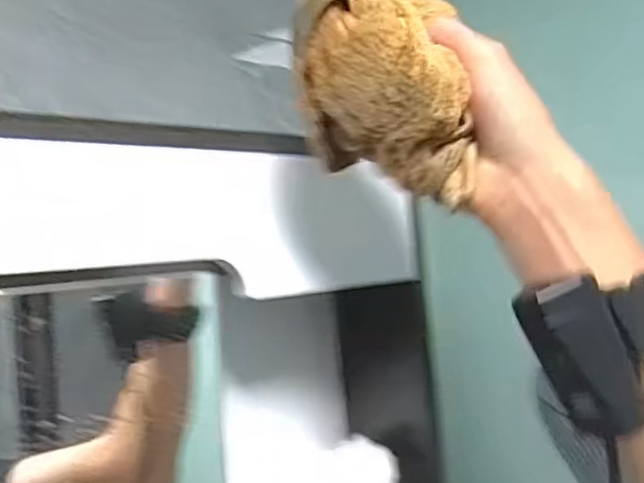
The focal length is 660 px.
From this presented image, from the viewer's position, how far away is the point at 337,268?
20.12 inches

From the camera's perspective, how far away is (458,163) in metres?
0.358

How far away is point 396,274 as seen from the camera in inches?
21.86

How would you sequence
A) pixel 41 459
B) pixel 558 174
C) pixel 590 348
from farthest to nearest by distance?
1. pixel 41 459
2. pixel 558 174
3. pixel 590 348

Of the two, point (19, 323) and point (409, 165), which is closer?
point (409, 165)

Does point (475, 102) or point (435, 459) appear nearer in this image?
point (475, 102)

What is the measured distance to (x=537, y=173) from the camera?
338 millimetres

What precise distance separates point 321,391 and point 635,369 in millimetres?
423

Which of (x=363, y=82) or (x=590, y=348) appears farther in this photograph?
(x=363, y=82)

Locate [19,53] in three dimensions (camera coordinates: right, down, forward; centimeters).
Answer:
(-22.5, -14.0, 47.7)

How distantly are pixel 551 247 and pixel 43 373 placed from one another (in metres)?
1.586

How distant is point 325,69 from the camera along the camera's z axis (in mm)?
373

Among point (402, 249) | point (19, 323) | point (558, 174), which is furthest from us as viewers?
point (19, 323)

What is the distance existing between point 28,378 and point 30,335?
0.354ft

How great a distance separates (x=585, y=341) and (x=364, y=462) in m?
0.335

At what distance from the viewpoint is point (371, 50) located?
1.166 feet

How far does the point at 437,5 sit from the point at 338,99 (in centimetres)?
8.3

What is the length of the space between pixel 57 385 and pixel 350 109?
5.053 feet

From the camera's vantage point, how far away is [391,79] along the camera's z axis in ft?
1.172

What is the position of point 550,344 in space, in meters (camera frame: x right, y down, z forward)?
(0.098, 0.044, 0.288)

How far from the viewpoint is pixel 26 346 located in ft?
5.323

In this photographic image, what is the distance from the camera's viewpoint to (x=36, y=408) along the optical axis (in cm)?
164.5

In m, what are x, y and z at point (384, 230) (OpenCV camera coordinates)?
(0.051, -0.010, 0.540)
